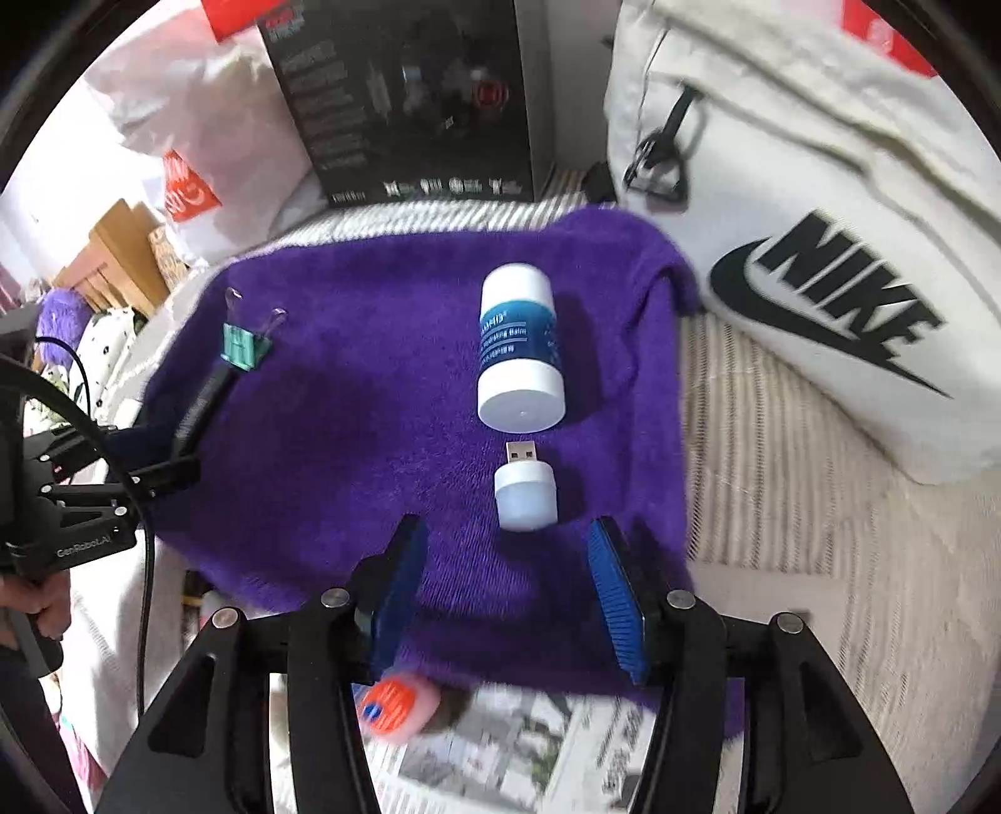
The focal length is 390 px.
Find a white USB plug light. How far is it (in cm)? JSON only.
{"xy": [525, 489], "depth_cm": 13.9}
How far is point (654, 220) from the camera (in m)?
0.17
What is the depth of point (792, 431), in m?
0.16
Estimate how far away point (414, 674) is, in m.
0.12
